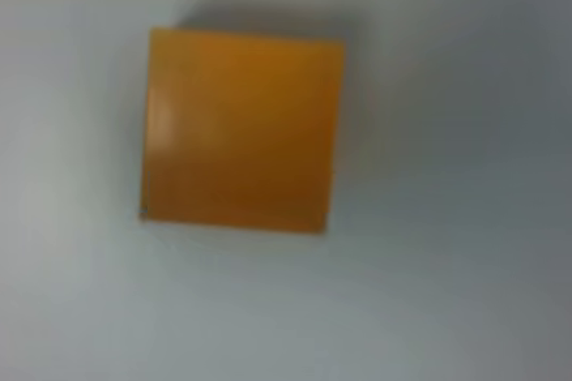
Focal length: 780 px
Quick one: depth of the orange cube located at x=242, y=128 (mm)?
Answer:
159 millimetres
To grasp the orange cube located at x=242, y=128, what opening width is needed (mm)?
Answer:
38 millimetres
